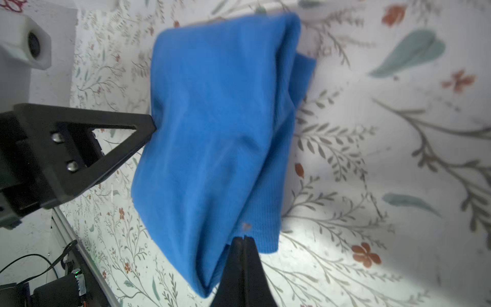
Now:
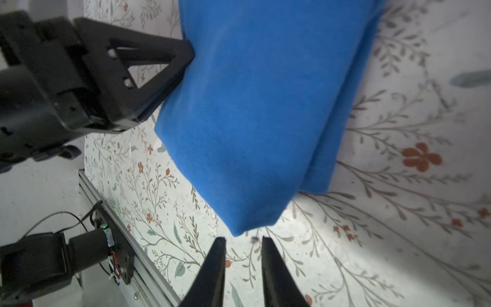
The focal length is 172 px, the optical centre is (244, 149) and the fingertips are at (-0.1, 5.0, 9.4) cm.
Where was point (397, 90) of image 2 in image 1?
[345, 194]
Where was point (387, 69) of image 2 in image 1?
[338, 176]
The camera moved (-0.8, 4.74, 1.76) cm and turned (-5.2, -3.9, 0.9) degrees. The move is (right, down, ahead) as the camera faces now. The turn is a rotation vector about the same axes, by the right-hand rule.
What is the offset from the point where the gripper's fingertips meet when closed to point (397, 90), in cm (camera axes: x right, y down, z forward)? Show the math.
Same point in image 1: (345, 194)
Lens distortion: small
Without the rotation = (345, 194) rotated by (5.2, 3.9, -0.9) degrees = (360, 178)
Disparity in y = 178 − 90 = 88 px
Pixels from centre = 178 − 149 = 29 px
Depth = (focal length × move down − pixels from centre × move ahead) ÷ disparity = (172 × 4.74 − 29 × 1.76) ÷ 88 = (815.28 − 51.04) ÷ 88 = 764.24 ÷ 88 = 8.7 cm
Right of the camera ≈ 7.8 cm
Down from the camera ≈ -2.8 cm
From the fingertips = (right, down, depth) − fingertips = (7.8, -2.8, 8.7) − (-0.1, 5.0, 9.4) = (7.9, -7.8, -0.7) cm
Between the fingers? no
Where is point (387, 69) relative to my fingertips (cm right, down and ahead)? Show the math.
Same point in image 1: (338, 176)
Lens distortion: small
Without the rotation = (338, 176) rotated by (5.2, 3.9, -0.9) degrees = (353, 159)
Disparity in y = 159 − 69 = 90 px
Pixels from centre = 159 − 149 = 10 px
Depth = (focal length × move down − pixels from centre × move ahead) ÷ disparity = (172 × 4.74 − 10 × 1.76) ÷ 90 = (815.28 − 17.6) ÷ 90 = 797.68 ÷ 90 = 8.9 cm
Right of the camera ≈ 7.4 cm
Down from the camera ≈ -3.9 cm
From the fingertips = (right, down, depth) − fingertips = (7.4, -3.9, 8.9) − (-0.1, 5.0, 9.4) = (7.5, -8.9, -0.5) cm
Between the fingers? no
